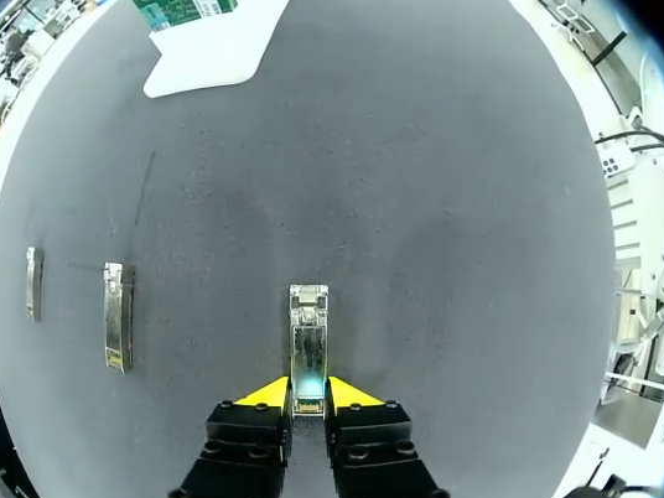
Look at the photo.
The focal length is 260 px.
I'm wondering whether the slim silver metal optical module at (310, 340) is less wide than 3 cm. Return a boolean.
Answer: true
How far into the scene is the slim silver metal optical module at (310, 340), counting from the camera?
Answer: Looks like 10.4 cm.
